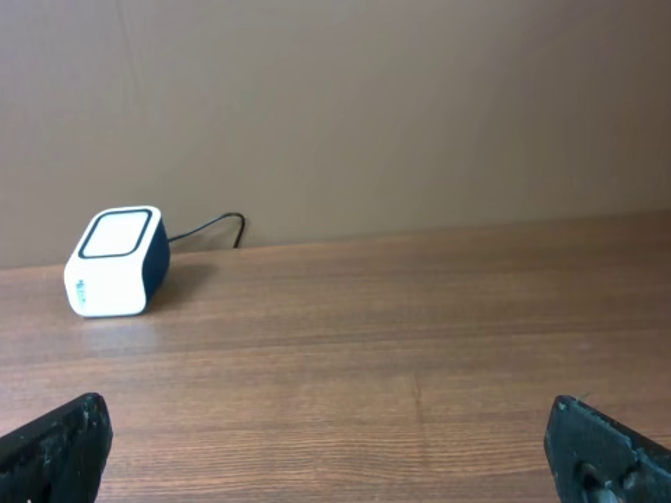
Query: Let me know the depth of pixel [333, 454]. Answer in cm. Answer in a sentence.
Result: The estimated depth of pixel [333, 454] from the camera is 31.0 cm.
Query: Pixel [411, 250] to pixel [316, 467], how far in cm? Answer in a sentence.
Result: The distance from pixel [411, 250] to pixel [316, 467] is 33.7 cm.
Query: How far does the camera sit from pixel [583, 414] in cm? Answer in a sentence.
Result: From the viewpoint of this photo, pixel [583, 414] is 8.3 cm away.
